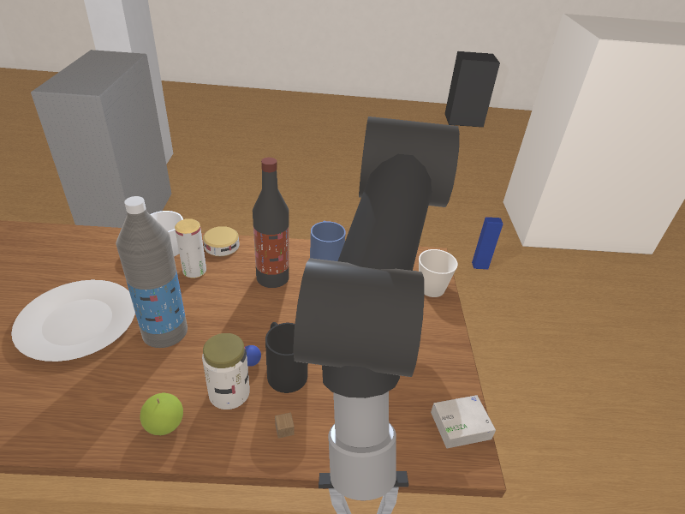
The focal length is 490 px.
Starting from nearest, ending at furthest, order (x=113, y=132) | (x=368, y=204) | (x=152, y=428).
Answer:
(x=368, y=204)
(x=152, y=428)
(x=113, y=132)

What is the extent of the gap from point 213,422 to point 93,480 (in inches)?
39.69

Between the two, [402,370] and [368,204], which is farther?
[368,204]

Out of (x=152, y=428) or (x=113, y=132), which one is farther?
(x=113, y=132)

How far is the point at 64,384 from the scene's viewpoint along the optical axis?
0.883m

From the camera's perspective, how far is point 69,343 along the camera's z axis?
0.951m

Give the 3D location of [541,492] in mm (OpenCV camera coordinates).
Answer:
(659, 778, 1622)

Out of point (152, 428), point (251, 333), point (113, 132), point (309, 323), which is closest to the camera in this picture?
point (309, 323)

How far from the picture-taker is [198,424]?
0.838 m

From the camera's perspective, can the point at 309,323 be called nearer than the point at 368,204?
Yes

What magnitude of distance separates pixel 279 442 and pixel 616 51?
2.110m

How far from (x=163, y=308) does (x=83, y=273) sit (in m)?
0.337

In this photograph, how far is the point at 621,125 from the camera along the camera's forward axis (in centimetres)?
225.3

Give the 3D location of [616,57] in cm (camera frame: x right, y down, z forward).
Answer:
(115.5, -84.0, 206.8)

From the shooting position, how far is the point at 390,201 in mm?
561

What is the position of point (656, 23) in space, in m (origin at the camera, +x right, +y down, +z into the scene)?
(1.494, -1.111, 2.333)

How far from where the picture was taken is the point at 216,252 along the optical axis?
3.865ft

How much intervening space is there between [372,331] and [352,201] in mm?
2519

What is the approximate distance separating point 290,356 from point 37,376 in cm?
47.3

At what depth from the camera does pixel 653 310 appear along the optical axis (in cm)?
235.8

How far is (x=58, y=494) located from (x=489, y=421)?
1.391 metres

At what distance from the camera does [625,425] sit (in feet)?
6.051

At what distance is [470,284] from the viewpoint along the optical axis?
2419mm
